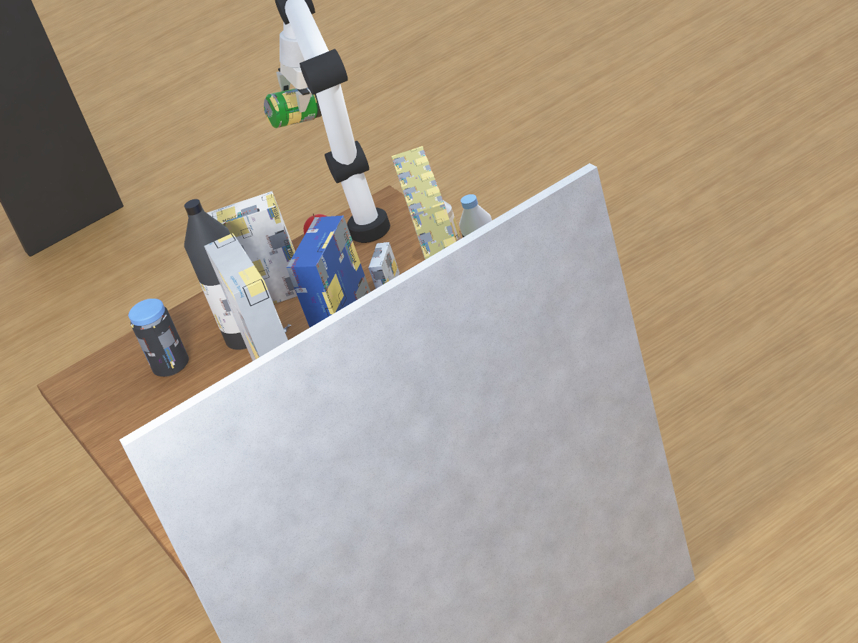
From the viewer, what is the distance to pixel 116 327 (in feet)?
14.448

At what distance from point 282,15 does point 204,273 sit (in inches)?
31.22

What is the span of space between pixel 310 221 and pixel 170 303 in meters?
1.280

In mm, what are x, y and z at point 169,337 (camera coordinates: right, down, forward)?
(-489, 30, 3001)

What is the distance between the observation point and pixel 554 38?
5.094 meters

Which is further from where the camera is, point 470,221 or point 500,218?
point 470,221

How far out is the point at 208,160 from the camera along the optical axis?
16.581 feet

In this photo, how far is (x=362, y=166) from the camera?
3.154 m

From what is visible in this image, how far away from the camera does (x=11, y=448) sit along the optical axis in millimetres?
4074

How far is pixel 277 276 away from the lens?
122.69 inches

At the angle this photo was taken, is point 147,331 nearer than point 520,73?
Yes

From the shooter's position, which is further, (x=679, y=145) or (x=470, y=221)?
(x=679, y=145)

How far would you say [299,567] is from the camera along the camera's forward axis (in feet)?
8.392

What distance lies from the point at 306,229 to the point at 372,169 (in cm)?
150.0

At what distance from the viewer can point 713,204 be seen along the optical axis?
4112mm

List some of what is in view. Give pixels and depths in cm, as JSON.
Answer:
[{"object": "jar", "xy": [288, 108], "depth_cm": 360.2}]

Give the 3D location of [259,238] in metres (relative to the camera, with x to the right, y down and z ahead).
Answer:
(-0.327, -0.159, 3.063)

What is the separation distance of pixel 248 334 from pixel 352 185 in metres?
0.543
